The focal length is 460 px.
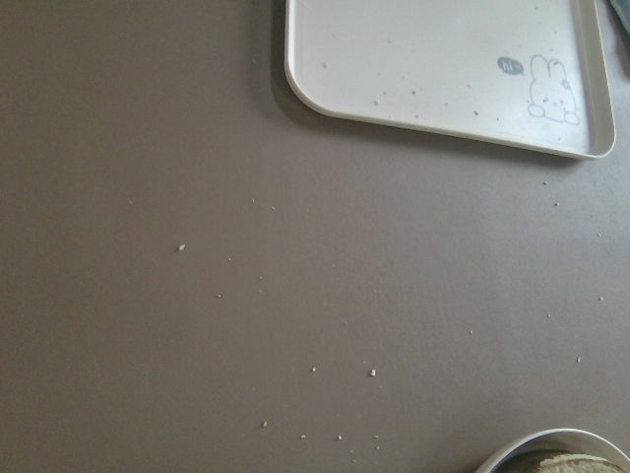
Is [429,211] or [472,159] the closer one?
[429,211]

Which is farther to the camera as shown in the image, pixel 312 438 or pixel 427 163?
pixel 427 163

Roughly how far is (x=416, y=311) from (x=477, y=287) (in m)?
0.056

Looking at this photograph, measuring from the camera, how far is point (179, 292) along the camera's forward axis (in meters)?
0.257

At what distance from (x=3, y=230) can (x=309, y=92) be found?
0.649 feet

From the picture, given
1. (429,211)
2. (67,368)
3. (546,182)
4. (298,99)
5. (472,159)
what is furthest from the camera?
(546,182)

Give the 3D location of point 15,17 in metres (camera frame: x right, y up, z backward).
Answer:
(-0.167, 0.123, -0.252)

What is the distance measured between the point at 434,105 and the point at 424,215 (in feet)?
0.287

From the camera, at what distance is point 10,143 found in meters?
0.240

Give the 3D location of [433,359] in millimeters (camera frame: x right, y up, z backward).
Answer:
(80, -81, -309)

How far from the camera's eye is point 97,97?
0.260 metres

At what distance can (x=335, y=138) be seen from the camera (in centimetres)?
31.3

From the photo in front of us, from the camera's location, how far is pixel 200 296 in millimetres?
261

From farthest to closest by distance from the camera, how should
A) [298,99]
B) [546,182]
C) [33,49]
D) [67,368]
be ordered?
1. [546,182]
2. [298,99]
3. [33,49]
4. [67,368]

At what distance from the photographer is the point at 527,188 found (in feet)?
1.215

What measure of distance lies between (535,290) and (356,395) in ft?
0.557

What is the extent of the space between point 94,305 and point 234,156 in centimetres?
11.7

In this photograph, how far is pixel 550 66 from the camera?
407 mm

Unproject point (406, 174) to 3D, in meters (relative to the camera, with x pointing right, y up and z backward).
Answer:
(0.065, 0.046, -0.329)

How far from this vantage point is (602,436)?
1.161 feet

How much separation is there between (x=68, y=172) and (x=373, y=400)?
22.2cm

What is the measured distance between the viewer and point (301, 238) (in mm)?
290

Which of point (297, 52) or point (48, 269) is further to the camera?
point (297, 52)
